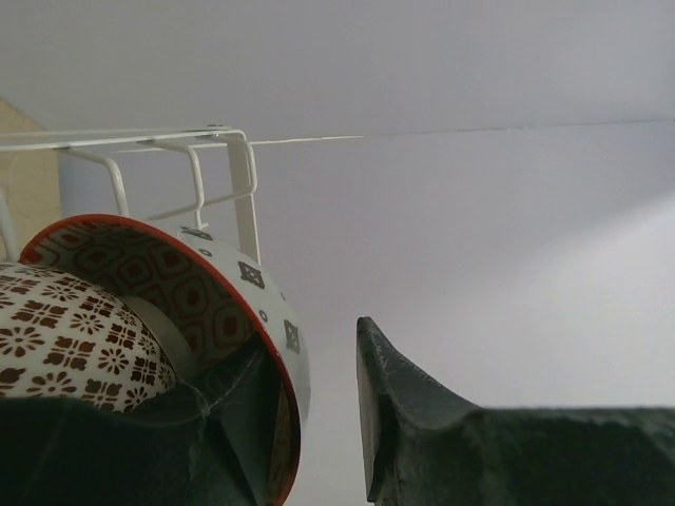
> How far is the point at (533, 118) from me, looking through this camera, in millimeters? Roughly is fine. Don't use digits.
Five hundred eighty-five millimetres.
> What's the depth of the point at (519, 283) in this frame, in millimeters? Roughly is fine. Don't use digits.
Five hundred ninety-one millimetres.
> How far does the camera sit from the point at (245, 410), in millimeters? Roughly is fine. Don't use digits.
Seventy-eight millimetres.
> Which of these is closer to the viewer: the point at (486, 67) or the point at (88, 292)?
The point at (88, 292).
> is the point at (513, 249) further away than 300 millimetres from cam
Answer yes or no.
Yes.
> How far does the point at (263, 479) lie from the point of view of this shot, in millimeters? Roughly is fine. Don't use digits.
Ninety-six millimetres.
> how far apart the point at (486, 67) and the point at (88, 292)
(in millimeters) Roughly is fine. Don't use digits.
Four hundred thirty-eight millimetres.
